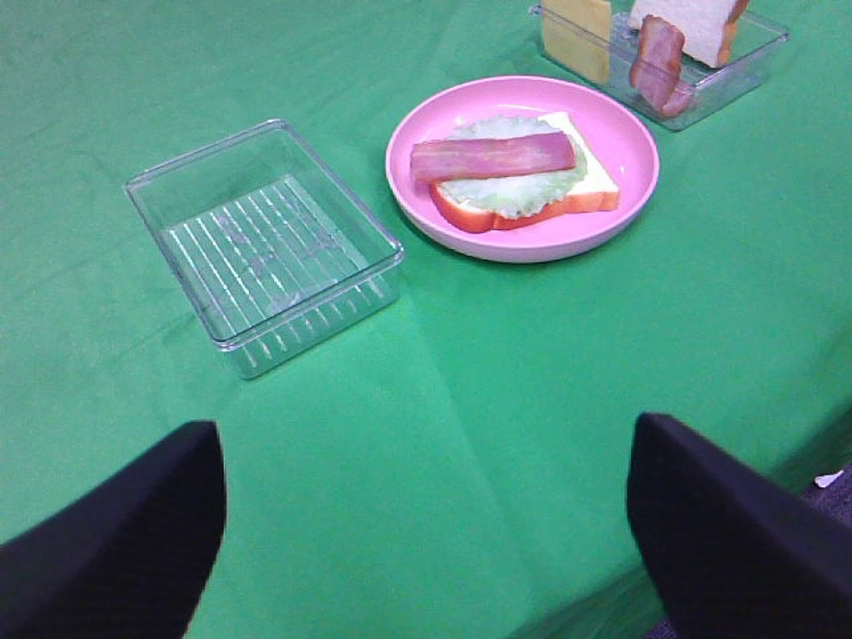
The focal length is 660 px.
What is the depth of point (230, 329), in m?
0.46
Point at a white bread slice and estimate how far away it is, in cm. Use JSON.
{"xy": [706, 23], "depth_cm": 61.0}
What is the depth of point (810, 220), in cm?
49.5
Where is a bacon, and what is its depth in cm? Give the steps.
Pixel: (439, 160)
Edge pixels: (410, 163), (573, 150)
Span in the image = sqrt((573 - 410)^2 + (163 - 150)^2) = 164 px
Real span: about 12.6 cm
Distance from the camera = focal length * real span / span in the image = 660 * 12.6 / 164 = 50.7 cm
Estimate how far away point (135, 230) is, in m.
0.53
